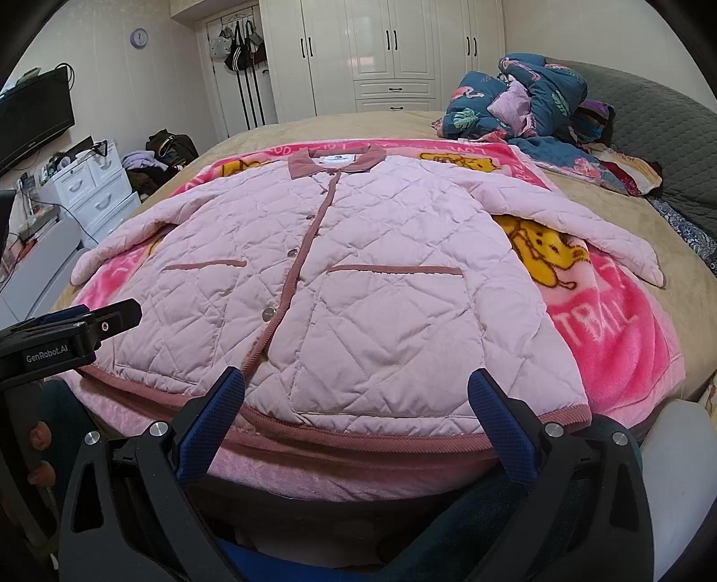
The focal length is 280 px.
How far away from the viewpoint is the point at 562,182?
595 mm

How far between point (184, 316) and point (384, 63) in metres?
2.813

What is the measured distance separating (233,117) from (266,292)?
360.6 cm

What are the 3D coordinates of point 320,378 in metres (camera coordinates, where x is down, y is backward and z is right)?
(0.065, -0.195, -0.028)

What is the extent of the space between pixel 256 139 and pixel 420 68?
6.362 ft

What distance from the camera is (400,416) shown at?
17.7 centimetres

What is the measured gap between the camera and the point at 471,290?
0.837 ft

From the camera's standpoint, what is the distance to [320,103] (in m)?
2.242

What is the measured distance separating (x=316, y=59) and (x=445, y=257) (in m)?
2.734

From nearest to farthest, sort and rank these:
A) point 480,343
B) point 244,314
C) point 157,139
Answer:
point 480,343
point 244,314
point 157,139

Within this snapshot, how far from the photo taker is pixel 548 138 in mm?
741

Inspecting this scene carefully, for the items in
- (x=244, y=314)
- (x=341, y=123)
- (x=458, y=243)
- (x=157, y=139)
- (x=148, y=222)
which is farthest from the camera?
(x=157, y=139)

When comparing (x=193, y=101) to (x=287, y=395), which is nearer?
(x=287, y=395)

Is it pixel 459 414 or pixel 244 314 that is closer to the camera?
pixel 459 414

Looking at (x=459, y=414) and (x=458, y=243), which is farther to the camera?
(x=458, y=243)

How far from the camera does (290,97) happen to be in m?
2.167

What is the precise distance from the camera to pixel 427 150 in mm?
709

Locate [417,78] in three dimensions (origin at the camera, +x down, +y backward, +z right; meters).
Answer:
(-2.075, -2.049, 0.577)

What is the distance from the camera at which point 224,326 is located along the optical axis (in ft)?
0.816

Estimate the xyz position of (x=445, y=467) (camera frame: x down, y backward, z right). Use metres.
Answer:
(0.133, -0.170, 0.066)

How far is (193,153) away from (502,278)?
8.326ft

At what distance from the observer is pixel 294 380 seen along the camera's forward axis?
19.9 cm

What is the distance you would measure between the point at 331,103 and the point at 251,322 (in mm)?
2741
